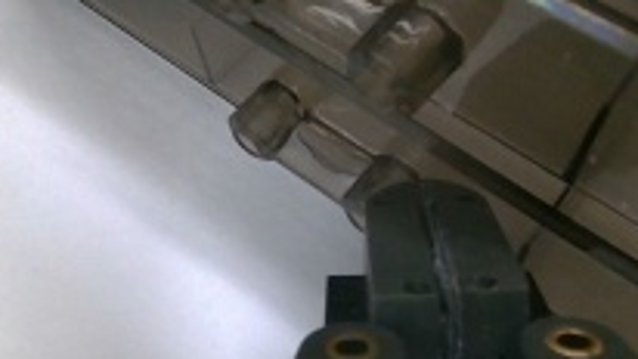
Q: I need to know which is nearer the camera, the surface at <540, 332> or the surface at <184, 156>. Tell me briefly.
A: The surface at <540, 332>, it seems.
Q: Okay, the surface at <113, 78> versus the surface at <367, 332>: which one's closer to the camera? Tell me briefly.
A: the surface at <367, 332>
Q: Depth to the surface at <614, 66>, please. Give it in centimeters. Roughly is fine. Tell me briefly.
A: I'd say 7 cm.
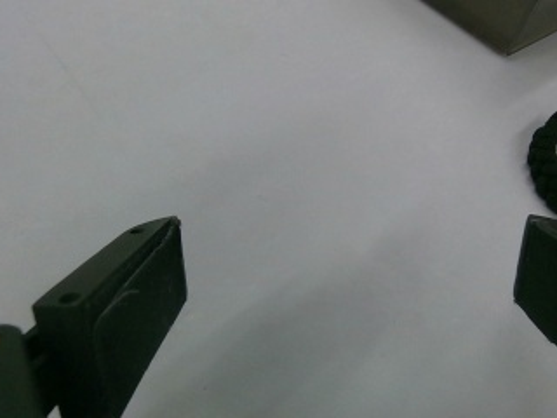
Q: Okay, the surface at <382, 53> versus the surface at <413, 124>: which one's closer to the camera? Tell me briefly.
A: the surface at <413, 124>
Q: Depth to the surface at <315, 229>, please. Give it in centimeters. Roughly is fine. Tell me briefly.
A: I'd say 15 cm.
